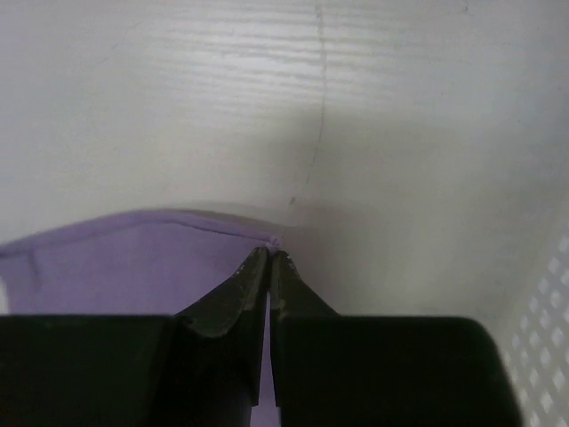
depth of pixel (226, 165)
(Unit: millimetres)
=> Roughly 177 mm from the viewpoint.
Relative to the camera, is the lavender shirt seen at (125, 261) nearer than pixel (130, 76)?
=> no
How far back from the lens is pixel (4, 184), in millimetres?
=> Pixel (4, 184) sits about 188 mm away.
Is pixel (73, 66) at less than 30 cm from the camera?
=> yes
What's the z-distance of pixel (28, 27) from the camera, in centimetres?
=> 16.3 cm.
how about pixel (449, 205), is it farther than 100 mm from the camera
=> yes
